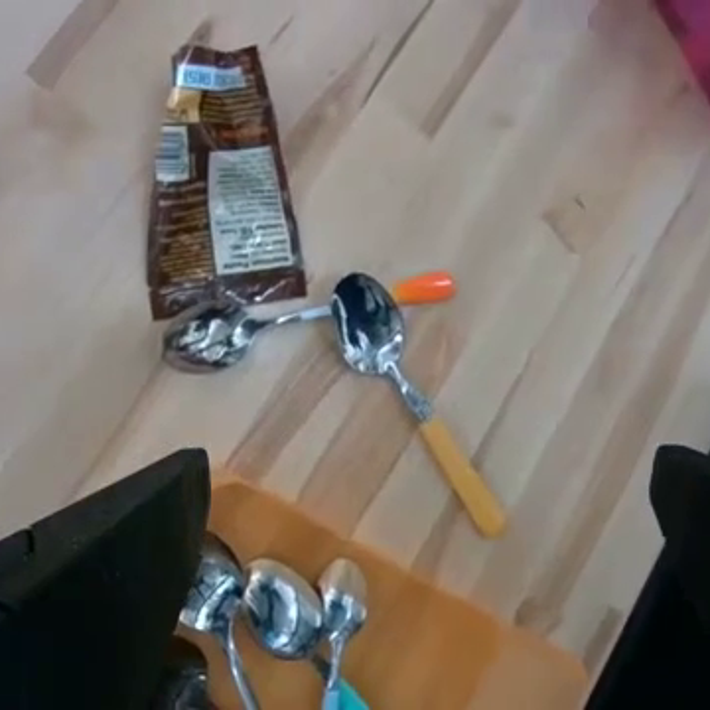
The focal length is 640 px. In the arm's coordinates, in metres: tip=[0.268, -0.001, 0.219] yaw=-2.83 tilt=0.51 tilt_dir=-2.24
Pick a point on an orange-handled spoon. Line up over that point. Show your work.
Orange-handled spoon: pixel (419, 403)
Where the gripper would land: (204, 370)
Gap right in the picture ≈ 0.120 m
Gap up in the picture ≈ -0.024 m
Picture right, in the arm's axes = (cos(yaw), sin(yaw)) = (cos(-2.83), sin(-2.83)) = (-0.952, -0.307)
Picture up, in the arm's axes = (-sin(yaw), cos(yaw)) = (0.307, -0.952)
Move = gap right × picture right + gap up × picture up = 0.120 × (-0.952, -0.307) + (-0.024) × (0.307, -0.952) = (-0.122, -0.014) m
Target = tip + move = (0.268, -0.001) + (-0.122, -0.014) = (0.146, -0.015) m
Distance to move = √((-0.122)² + (-0.014)²) = 0.123 m
Lined up to begin with (within 0.02 m)? 0.123 ≥ 0.02, so no
